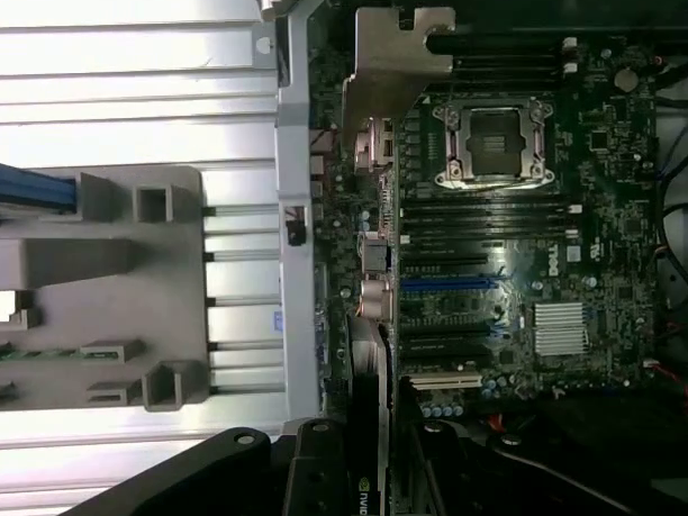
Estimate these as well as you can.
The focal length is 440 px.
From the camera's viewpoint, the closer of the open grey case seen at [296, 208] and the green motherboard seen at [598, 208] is the open grey case.
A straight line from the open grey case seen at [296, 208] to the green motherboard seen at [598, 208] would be 11 in long.
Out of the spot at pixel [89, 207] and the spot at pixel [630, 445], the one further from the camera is the spot at pixel [89, 207].
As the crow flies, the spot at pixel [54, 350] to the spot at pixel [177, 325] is 4 in.
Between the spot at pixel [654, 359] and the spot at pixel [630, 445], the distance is 5 in.
